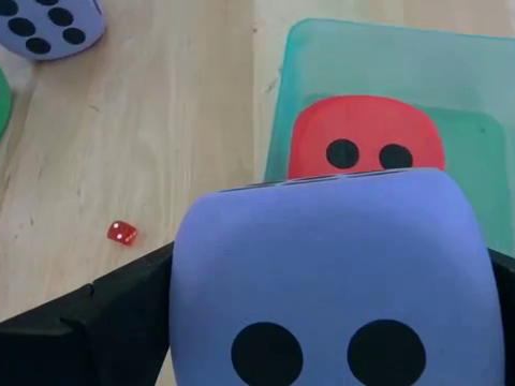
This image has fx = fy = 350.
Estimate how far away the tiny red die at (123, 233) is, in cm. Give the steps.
Real span: about 1.8 cm
Opposite edges: (110, 227), (135, 238)
Apparent span = sqrt((135 - 110)^2 + (238 - 227)^2) = 27 px
Depth = focal length * real span / apparent span = 350 * 1.8 / 27 = 23.3 cm
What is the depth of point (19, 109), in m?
0.287
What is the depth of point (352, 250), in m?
0.073
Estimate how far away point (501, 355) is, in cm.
7.6
